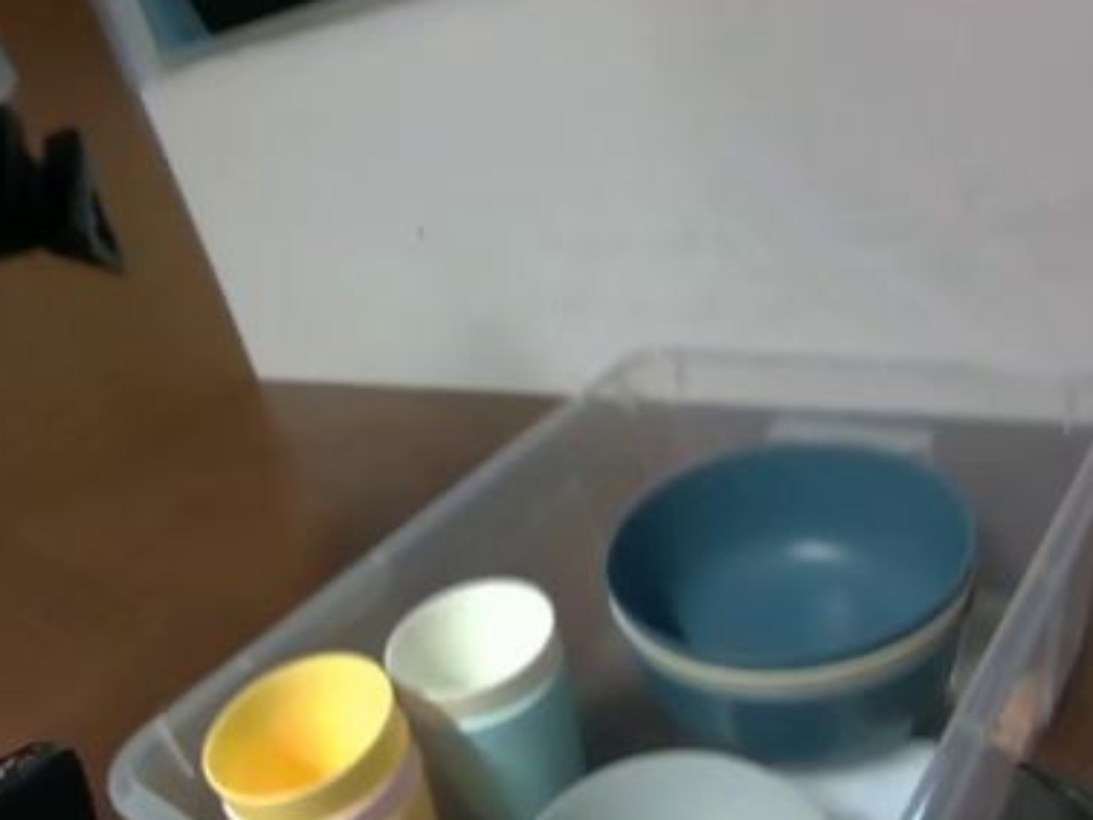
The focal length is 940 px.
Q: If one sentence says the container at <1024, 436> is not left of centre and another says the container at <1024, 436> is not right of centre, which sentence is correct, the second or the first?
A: The first
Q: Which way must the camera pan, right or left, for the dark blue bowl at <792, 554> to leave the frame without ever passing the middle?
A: Left
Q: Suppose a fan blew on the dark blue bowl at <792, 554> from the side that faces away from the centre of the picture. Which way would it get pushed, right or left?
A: Left
